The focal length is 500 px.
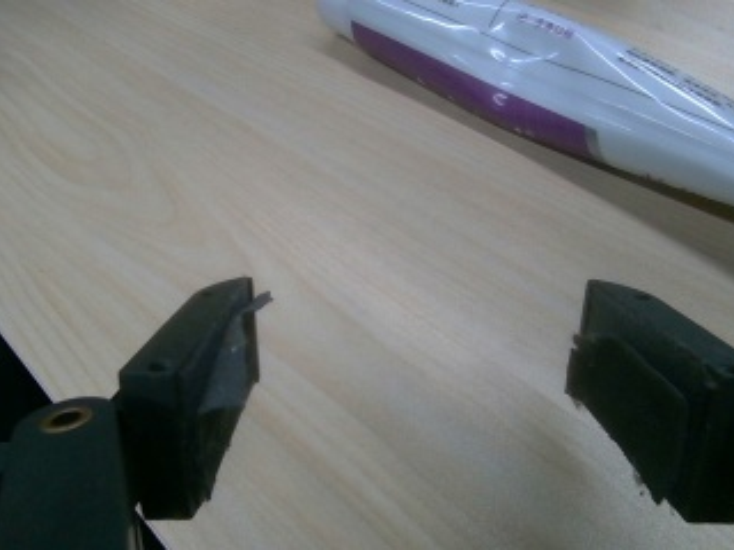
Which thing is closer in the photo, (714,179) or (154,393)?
(154,393)

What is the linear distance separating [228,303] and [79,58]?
216 mm

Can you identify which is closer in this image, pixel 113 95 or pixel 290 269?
pixel 290 269

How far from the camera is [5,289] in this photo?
0.172 metres

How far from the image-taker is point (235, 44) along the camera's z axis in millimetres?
222

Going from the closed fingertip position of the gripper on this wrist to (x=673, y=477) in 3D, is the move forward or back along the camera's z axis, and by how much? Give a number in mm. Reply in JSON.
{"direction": "back", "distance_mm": 43}

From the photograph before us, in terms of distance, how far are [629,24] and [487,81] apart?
7.6 centimetres

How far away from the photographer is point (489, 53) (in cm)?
16.2

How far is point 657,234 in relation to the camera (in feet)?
0.476

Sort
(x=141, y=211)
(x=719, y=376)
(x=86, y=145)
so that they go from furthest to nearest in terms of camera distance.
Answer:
(x=86, y=145) → (x=141, y=211) → (x=719, y=376)

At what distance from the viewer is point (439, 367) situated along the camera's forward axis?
0.445ft

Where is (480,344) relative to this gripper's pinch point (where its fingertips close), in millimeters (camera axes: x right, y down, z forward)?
(22, 13, 25)

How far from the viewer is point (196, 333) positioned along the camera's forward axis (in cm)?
7.6

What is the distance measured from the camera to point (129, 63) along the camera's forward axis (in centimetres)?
22.7

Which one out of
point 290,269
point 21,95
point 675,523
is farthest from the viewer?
point 21,95

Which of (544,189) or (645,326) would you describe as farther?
(544,189)

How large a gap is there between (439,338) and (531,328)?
0.083ft

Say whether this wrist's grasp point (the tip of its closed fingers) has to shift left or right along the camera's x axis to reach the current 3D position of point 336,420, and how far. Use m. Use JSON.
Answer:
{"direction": "left", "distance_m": 0.018}

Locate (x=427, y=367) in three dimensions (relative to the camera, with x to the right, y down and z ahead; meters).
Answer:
(0.017, 0.025, 0.136)

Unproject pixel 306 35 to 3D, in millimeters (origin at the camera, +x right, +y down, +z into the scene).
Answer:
(-27, -105, 218)

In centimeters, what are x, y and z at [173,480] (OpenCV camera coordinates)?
(-2.7, 2.8, 6.8)

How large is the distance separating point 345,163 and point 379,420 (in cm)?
9.1

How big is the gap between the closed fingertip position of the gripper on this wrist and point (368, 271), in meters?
0.043

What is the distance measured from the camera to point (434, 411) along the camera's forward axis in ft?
0.427

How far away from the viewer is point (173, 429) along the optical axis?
2.61 inches

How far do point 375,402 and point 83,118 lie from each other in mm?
178

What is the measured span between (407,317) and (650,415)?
0.078 m
